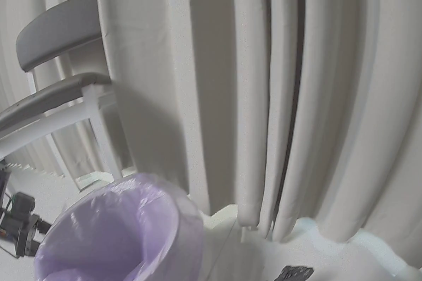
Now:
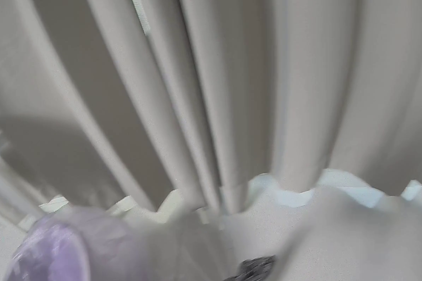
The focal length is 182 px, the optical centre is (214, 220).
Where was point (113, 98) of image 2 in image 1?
[220, 114]
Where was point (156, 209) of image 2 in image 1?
[210, 214]
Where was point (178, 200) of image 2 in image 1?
[232, 213]
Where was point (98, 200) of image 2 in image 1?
hidden
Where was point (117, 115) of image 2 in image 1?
[218, 128]
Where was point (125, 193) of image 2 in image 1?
[188, 191]
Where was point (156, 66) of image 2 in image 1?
[268, 106]
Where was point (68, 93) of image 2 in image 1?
[190, 95]
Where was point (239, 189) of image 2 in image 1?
[288, 221]
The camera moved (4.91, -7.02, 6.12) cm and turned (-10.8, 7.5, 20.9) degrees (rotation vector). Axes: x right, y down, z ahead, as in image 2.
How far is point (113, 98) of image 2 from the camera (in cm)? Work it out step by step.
Same point in image 1: (220, 114)
Lens distortion: too large to triangulate
Depth by eye ≈ 26.0 cm
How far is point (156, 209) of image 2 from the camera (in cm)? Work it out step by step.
Same point in image 1: (210, 214)
Lens distortion: small
Corrected for the turn = (210, 214) rotated by (10.8, -7.5, -20.9) degrees = (178, 186)
Disparity in y = 186 − 209 = -23 px
Pixels from centre = 186 − 220 = -34 px
Depth = (focal length × move down − pixels from centre × move ahead) / disparity = (182 × (-7.02) − (-34) × 6.12) / (-23) = (-1277.64 − (-208.08)) / (-23) = -1069.56 / (-23) = 46.5 cm
